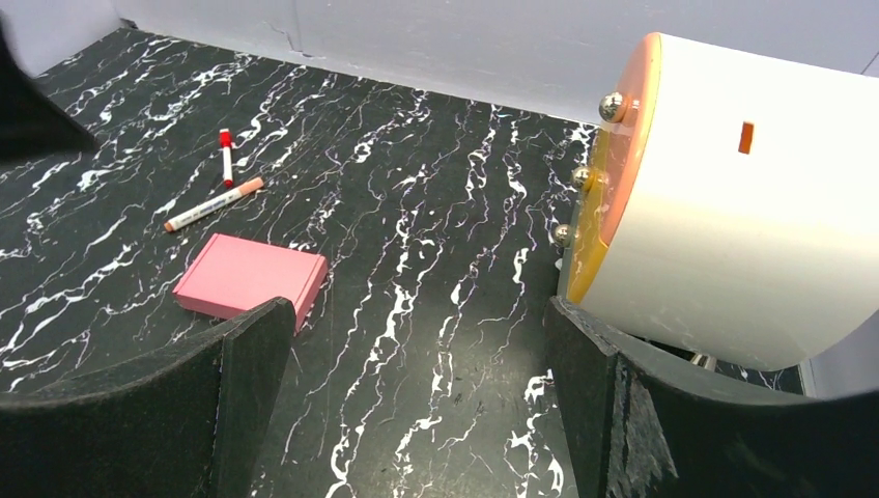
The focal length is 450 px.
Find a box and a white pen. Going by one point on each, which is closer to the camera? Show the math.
Box: pixel (246, 272), depth ≈ 45.4 cm
White pen: pixel (224, 199), depth ≈ 54.2 cm
Comparison: 45.4 < 54.2
Closer: box
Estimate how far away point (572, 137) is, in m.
0.659
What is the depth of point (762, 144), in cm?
26.6
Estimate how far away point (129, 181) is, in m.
0.569
